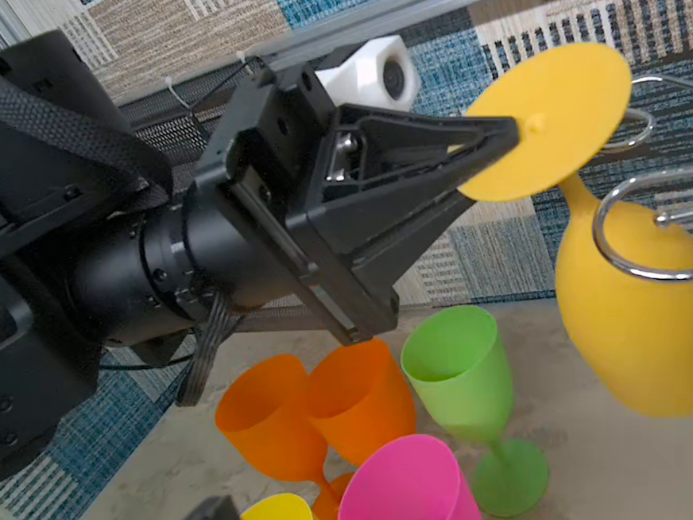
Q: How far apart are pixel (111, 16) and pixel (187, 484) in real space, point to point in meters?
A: 0.566 meters
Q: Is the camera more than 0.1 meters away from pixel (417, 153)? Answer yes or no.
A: yes
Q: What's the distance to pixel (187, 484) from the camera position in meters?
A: 0.759 meters
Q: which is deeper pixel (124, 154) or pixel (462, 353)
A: pixel (462, 353)
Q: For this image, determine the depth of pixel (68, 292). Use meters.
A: 0.263 meters
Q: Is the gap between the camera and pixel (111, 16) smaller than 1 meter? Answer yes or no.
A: yes
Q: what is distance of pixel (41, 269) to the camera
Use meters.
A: 0.259 meters
